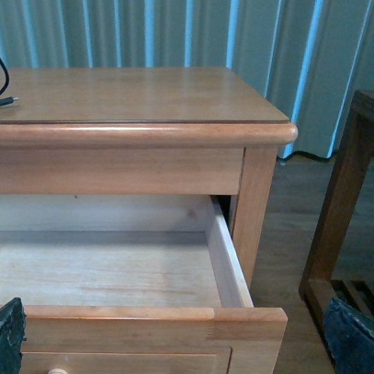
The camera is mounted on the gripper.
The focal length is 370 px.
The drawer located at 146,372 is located 24 centimetres from the end effector's fingertips.
